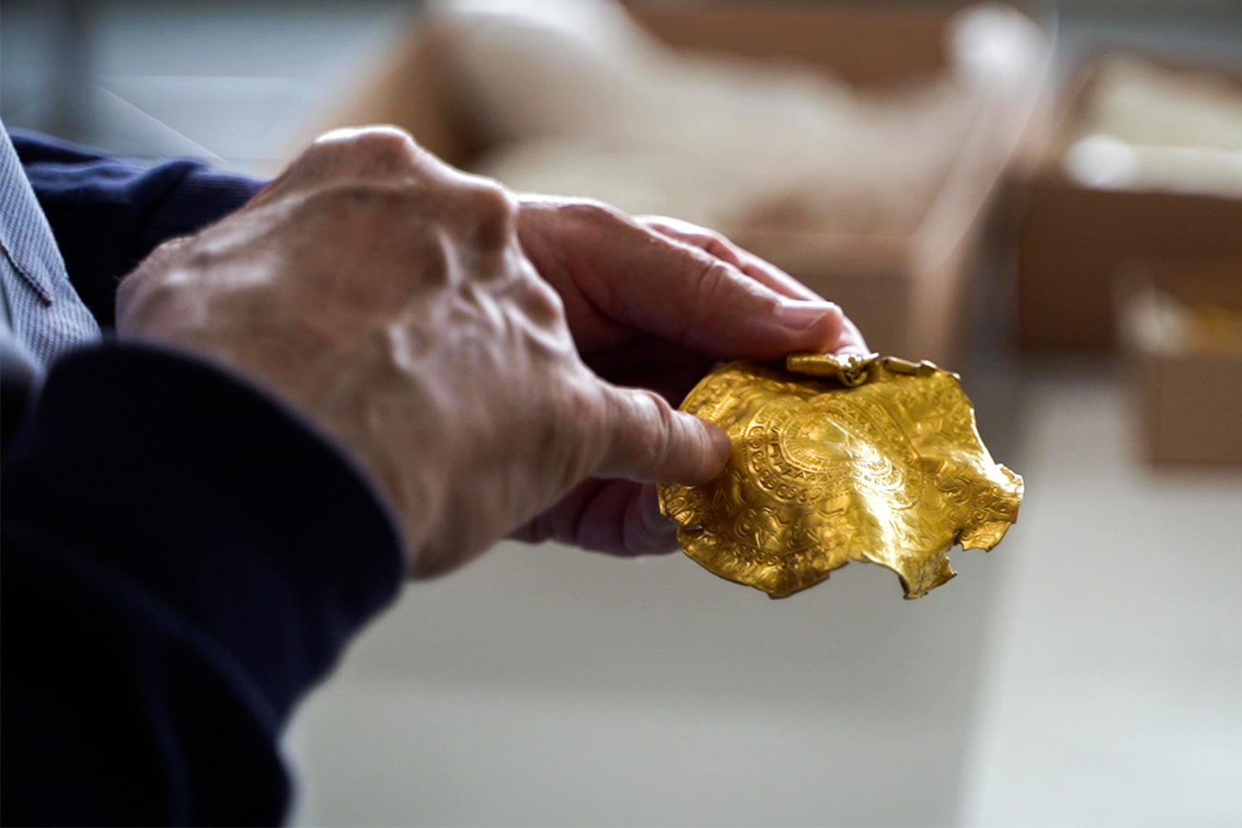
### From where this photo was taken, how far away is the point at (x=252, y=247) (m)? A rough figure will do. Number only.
0.44

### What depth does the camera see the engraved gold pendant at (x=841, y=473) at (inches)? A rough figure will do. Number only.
20

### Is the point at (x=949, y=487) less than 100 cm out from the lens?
Yep.

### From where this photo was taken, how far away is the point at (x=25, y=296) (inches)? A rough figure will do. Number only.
19

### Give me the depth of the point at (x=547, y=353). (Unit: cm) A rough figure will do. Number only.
44

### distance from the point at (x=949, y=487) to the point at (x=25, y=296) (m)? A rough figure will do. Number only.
0.21

